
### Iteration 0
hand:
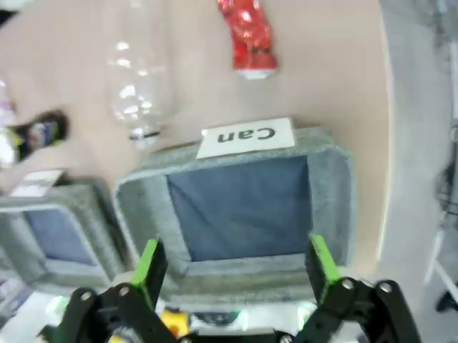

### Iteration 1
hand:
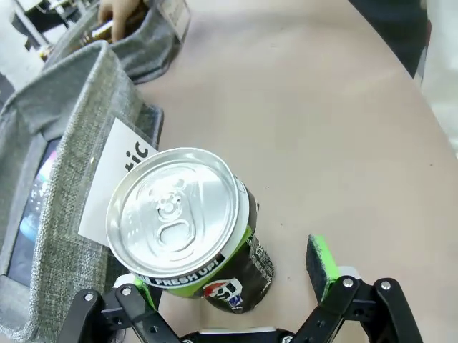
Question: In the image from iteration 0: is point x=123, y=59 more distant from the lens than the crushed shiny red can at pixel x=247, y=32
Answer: Yes.

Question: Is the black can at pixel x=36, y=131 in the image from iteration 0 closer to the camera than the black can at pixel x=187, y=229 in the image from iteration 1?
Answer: No.

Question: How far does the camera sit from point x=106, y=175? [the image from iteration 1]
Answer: 19 cm.

